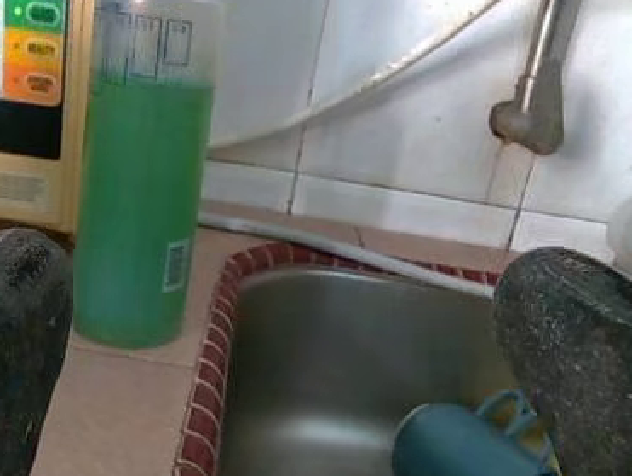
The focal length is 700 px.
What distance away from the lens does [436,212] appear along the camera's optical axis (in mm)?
598

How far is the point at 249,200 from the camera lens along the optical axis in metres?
0.58

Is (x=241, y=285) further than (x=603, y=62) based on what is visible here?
No

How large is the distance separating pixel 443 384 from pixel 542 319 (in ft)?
1.55

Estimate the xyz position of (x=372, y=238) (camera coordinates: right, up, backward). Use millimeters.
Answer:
(44, 0, -578)

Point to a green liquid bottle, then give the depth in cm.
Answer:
(138, 188), 30.6 cm

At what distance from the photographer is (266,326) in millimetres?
487

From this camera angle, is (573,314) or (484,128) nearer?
(573,314)

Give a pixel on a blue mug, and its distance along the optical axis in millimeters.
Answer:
(477, 475), 460 millimeters

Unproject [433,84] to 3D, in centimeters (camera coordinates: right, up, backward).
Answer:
(9.3, 12.4, -56.1)

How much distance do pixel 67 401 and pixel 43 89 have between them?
180mm

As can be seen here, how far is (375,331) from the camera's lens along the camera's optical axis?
0.53m

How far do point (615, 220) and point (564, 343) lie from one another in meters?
0.55

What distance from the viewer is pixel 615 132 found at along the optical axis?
0.58 metres

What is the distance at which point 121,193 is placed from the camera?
30.7 cm

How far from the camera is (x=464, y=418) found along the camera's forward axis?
50.1 centimetres

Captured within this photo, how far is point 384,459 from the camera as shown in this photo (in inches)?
21.43

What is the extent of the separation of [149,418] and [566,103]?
1.423 feet

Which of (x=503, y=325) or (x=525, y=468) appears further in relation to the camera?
(x=525, y=468)
